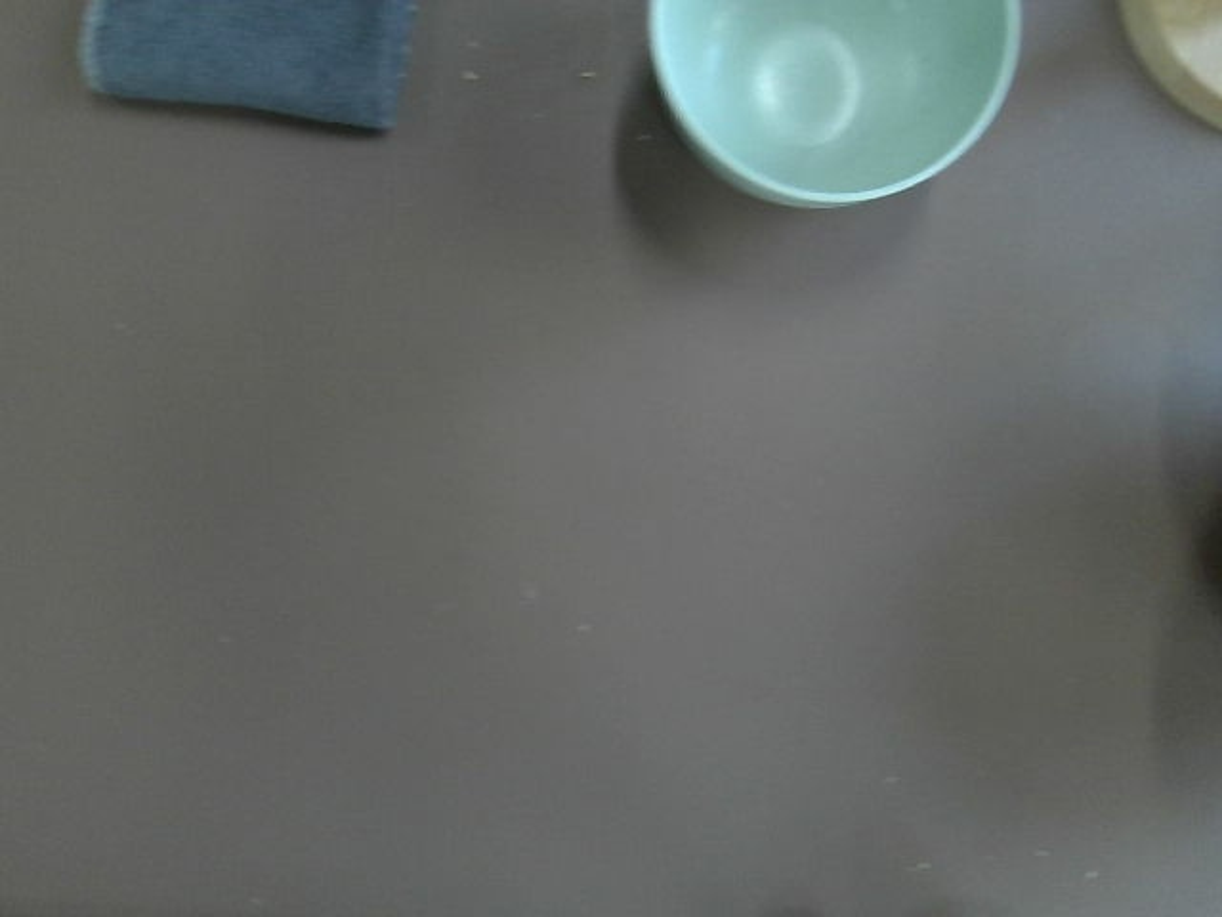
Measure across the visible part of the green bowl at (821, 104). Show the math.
Real span ≈ 13.0 cm
Edge pixels: (669, 103), (1001, 103)
Apparent span = 1001 − 669 = 332 px
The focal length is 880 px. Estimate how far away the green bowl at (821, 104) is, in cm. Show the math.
Depth = focal length × real span / apparent span = 880 × 13.0 / 332 = 34.5 cm
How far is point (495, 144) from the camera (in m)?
0.366
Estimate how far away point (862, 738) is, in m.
0.366
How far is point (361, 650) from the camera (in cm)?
35.8
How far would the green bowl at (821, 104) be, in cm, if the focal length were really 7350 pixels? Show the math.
Depth = focal length × real span / apparent span = 7350 × 13.0 / 332 = 287.8 cm
